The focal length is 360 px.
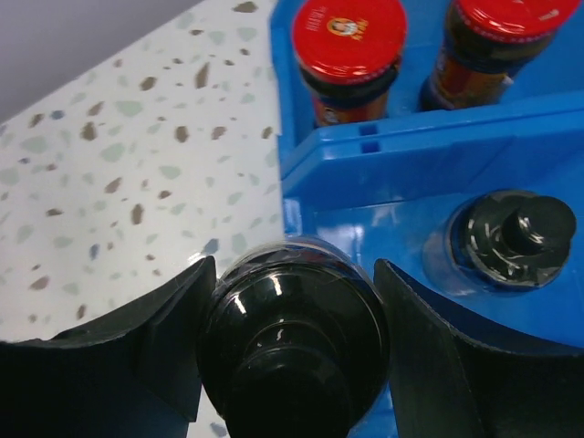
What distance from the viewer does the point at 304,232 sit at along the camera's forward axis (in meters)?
0.274

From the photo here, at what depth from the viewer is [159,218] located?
0.347m

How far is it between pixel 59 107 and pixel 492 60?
423 mm

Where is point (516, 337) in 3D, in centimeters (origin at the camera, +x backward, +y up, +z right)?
(-6.9, -2.2, 4.2)

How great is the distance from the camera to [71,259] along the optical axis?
1.154ft

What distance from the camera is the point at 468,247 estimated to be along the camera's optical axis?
196 mm

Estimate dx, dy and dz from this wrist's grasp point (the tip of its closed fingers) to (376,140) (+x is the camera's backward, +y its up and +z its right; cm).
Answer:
(-6.6, 6.9, 4.8)

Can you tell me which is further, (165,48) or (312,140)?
(165,48)

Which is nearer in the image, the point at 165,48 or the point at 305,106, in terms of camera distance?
the point at 305,106

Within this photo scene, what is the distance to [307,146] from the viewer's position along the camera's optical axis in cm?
23.1

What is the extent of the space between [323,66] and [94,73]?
0.320 meters

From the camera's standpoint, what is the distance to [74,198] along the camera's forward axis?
1.200 feet

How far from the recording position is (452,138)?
0.209m

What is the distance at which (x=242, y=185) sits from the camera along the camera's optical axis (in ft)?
1.123

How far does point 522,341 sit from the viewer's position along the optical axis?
64 millimetres

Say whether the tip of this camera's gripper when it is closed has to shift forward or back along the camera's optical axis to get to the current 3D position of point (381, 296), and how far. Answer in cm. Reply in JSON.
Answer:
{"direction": "back", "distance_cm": 1.9}

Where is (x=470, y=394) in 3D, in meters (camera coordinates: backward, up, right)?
(-0.062, -0.030, 0.030)

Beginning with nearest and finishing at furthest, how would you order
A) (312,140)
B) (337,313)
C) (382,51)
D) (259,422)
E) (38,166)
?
(259,422) → (337,313) → (382,51) → (312,140) → (38,166)

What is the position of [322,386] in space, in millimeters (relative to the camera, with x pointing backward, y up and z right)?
(-74, -34, 5)

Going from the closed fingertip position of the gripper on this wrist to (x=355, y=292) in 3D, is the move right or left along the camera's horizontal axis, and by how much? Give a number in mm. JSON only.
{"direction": "right", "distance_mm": 17}

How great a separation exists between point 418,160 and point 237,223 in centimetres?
17.6

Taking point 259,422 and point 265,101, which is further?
point 265,101

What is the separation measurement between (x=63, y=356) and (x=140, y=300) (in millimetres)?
47

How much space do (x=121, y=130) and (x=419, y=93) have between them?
302 millimetres

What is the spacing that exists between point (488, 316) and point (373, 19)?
0.769 feet

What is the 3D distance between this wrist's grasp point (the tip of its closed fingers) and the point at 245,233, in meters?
0.189

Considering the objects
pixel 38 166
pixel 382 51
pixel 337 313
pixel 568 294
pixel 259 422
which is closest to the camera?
pixel 259 422
